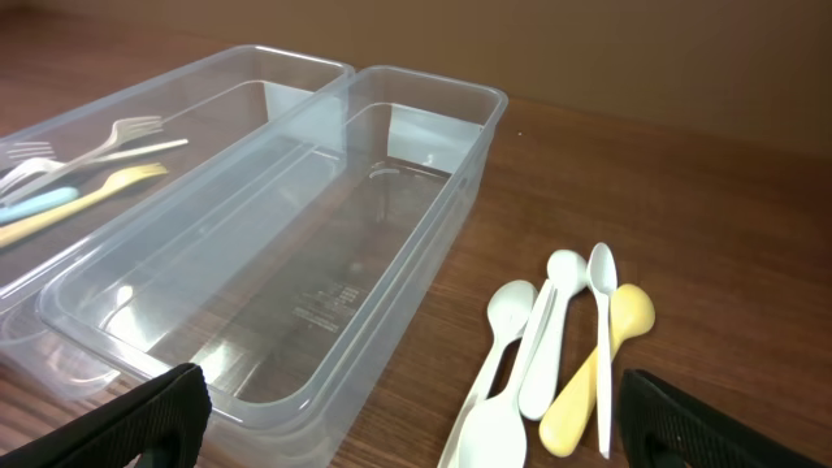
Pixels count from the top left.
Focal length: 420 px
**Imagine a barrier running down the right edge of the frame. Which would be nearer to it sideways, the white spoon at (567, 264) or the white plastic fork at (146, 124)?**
the white spoon

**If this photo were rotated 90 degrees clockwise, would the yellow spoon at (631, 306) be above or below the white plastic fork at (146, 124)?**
below

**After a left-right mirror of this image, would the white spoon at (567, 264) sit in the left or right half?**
left

